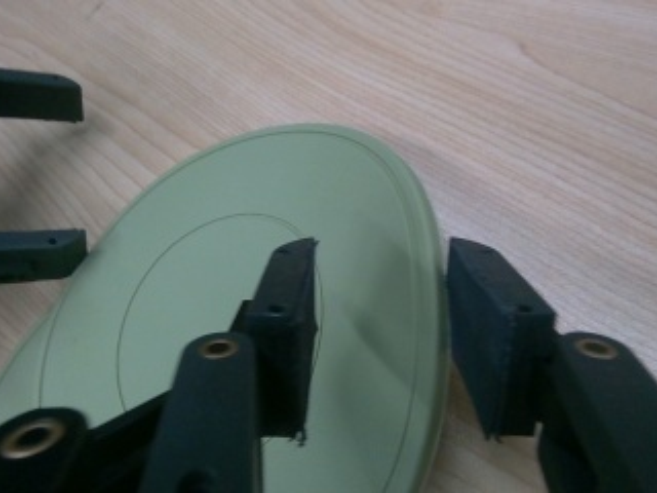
Query: Which lies at a shorter distance from the camera: the spot at pixel x=64, y=337 or the spot at pixel x=436, y=237?
Result: spot at pixel x=436, y=237
Query: Determine the distance from the spot at pixel x=653, y=450 to the spot at pixel x=590, y=52. Report lengths in inches. Leave out the unit.
Result: 5.9
Query: Tell me the distance from the viewpoint to the spot at pixel x=590, y=52. Report lengths in inches. Leave out the unit.
Result: 6.0
Query: Please identify which of the spot at pixel x=653, y=450 and the spot at pixel x=278, y=120 is nearest the camera.
Result: spot at pixel x=653, y=450
Query: What distance is the spot at pixel x=475, y=194 from the camera at? Report lengths in inches. Leave out the unit.
Result: 5.9
Query: For this image, determine the depth of the spot at pixel x=144, y=124. Report lengths in inches. Leave out the unit.
Result: 9.1
